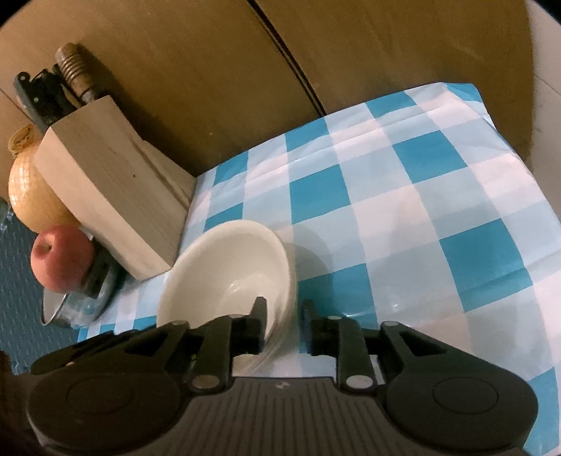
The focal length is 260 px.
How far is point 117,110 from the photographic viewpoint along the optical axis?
0.819ft

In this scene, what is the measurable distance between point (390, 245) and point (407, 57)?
9.33 inches

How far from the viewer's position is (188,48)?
0.225 metres

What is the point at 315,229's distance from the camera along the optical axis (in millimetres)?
216

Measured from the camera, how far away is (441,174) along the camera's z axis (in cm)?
18.1

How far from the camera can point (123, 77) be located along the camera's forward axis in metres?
0.237

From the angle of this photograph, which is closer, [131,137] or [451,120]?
[451,120]

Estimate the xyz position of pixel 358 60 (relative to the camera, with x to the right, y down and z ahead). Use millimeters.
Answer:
(87, -211, 238)

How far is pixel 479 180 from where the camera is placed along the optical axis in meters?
0.160

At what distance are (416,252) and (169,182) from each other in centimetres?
30.0

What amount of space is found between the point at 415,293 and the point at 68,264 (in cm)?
31.9

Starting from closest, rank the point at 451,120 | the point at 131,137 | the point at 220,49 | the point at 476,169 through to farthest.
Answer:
the point at 476,169 → the point at 451,120 → the point at 220,49 → the point at 131,137

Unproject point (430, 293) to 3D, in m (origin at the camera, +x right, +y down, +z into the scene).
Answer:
(0.093, 0.031, 0.144)

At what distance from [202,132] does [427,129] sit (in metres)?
0.280

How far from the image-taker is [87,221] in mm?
239

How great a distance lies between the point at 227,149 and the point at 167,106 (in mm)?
109

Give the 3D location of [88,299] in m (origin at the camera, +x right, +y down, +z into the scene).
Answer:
(-0.268, 0.076, 0.282)

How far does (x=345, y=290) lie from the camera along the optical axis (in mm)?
175

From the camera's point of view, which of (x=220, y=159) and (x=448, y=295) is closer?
(x=448, y=295)

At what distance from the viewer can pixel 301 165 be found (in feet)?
0.883

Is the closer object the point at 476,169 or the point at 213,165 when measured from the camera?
the point at 476,169

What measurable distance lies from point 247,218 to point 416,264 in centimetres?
17.0

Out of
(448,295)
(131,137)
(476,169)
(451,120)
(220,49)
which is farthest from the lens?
(131,137)
